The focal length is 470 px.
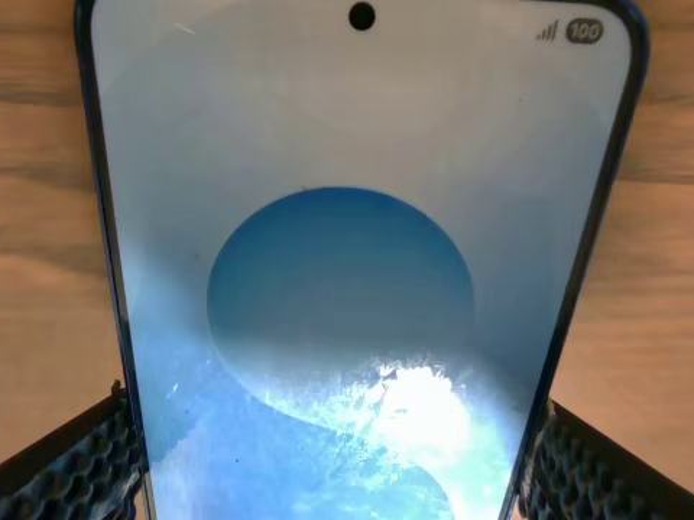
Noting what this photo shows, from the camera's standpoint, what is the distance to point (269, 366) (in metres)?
0.082

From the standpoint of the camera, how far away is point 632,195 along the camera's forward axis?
95mm

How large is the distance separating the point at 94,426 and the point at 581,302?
0.101m

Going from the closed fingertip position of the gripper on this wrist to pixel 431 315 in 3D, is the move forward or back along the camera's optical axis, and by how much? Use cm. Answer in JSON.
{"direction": "back", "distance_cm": 1.7}

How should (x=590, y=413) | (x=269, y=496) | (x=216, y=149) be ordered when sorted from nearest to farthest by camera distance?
(x=216, y=149)
(x=269, y=496)
(x=590, y=413)

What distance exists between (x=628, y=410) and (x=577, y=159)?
8.0cm

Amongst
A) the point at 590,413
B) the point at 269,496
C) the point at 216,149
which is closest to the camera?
the point at 216,149

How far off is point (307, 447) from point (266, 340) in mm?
24

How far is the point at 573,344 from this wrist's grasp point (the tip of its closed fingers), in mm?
59

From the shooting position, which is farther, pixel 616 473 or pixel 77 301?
pixel 77 301

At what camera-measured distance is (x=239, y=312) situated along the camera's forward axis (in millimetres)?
79

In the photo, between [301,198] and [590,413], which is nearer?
[301,198]

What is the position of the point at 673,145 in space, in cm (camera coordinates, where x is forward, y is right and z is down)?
(9.1, 6.3, -2.2)

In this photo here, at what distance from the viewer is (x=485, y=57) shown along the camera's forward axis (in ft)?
0.212

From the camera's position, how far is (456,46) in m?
0.064

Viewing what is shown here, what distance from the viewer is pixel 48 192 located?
0.093 m

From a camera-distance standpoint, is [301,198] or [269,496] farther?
[269,496]

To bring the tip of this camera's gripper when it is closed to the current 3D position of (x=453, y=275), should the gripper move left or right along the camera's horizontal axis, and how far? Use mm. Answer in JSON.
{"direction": "right", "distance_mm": 20}

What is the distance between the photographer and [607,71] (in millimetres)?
64

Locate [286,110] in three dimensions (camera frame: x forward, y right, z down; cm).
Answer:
(6.8, -0.9, -2.2)

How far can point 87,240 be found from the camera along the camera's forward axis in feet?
0.320

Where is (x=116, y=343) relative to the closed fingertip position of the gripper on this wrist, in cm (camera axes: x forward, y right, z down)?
(1.3, -5.1, -1.4)

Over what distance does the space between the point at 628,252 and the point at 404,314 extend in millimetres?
55

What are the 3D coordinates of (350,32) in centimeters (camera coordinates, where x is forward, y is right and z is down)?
(6.4, 0.0, -3.1)

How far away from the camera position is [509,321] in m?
0.078

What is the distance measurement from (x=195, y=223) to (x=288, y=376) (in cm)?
3.1
